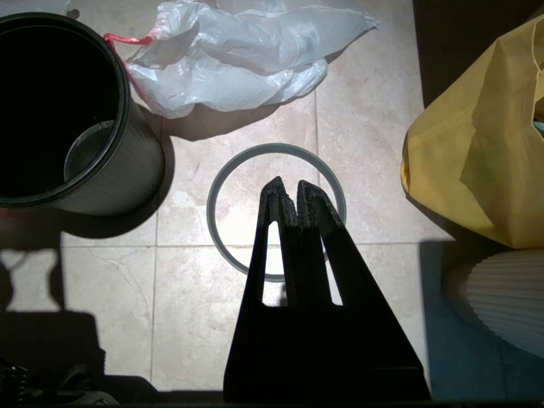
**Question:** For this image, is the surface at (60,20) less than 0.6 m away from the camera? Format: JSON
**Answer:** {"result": true}

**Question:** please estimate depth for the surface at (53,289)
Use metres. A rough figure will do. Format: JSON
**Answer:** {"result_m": 0.67}

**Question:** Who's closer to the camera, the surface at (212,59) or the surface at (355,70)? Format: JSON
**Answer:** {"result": "surface at (212,59)"}

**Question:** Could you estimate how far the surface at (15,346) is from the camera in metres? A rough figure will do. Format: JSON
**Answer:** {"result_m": 0.65}

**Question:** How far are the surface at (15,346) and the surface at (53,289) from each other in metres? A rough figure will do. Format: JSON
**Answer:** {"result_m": 0.12}

